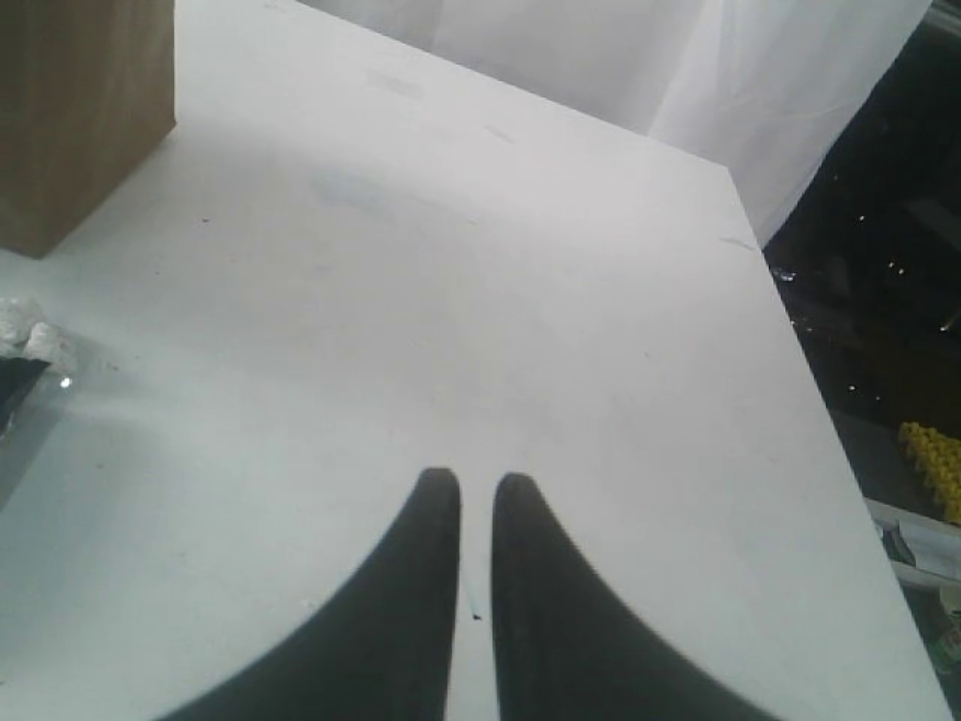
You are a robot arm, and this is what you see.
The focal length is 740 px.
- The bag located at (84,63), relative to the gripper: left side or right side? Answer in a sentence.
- The side of the gripper that the bag located at (84,63) is on is the left.
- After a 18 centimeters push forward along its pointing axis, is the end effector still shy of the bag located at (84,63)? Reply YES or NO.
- YES.
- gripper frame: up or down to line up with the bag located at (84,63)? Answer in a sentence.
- To aim directly at the bag located at (84,63), the end effector must shift, in its own frame, up.
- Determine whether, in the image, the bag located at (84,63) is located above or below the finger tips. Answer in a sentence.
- The bag located at (84,63) appears above the finger tips in the image.
